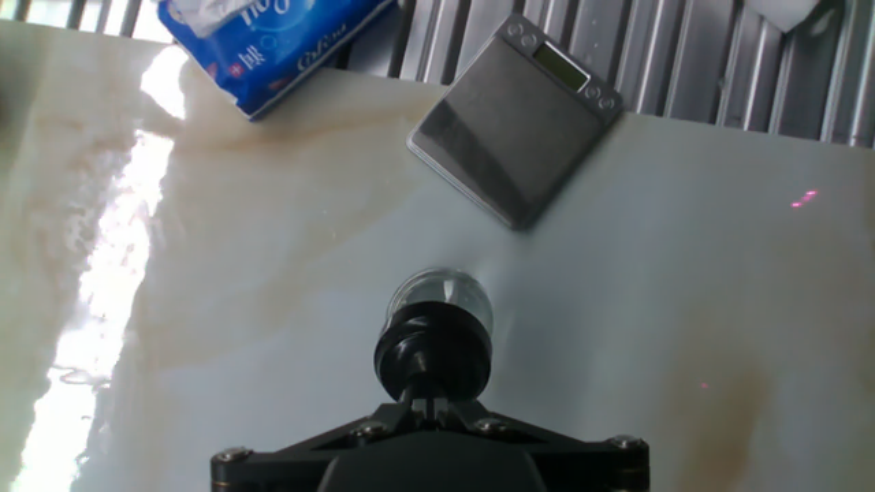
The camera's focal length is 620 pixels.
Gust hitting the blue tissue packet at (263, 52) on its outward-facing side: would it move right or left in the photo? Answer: Right.
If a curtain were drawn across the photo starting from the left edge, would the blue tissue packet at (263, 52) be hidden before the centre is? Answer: Yes.
